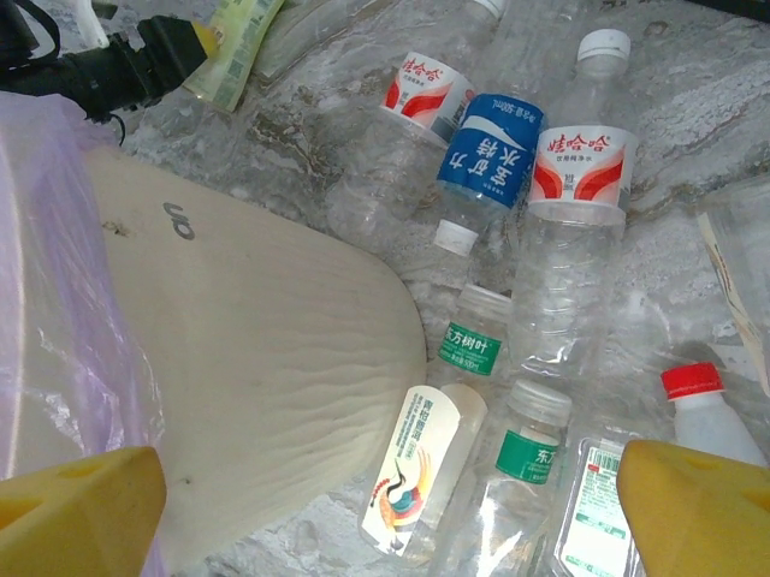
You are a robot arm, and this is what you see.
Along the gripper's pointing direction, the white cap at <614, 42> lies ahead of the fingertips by 27.2 cm.
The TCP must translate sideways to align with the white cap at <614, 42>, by 14.8 cm right.
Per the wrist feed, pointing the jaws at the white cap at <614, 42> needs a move up.
